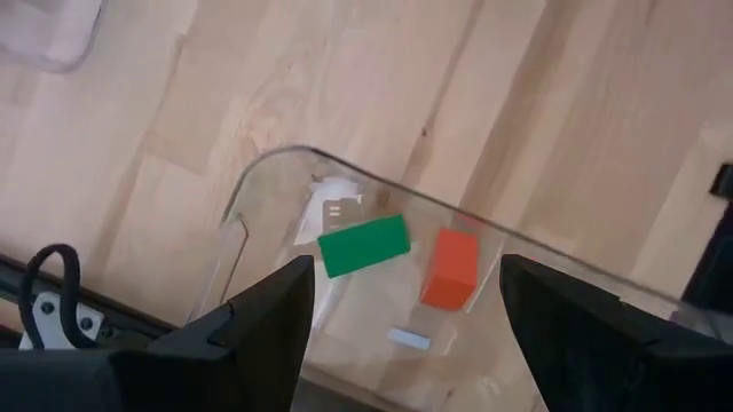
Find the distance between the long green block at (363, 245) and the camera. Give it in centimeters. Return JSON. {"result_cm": 26.4}
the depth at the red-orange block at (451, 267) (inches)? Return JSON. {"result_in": 9.9}
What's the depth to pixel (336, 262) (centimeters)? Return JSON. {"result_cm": 25.8}
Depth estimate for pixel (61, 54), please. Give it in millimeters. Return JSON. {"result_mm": 274}
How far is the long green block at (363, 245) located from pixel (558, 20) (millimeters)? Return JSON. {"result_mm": 218}
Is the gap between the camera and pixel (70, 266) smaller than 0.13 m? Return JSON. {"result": false}
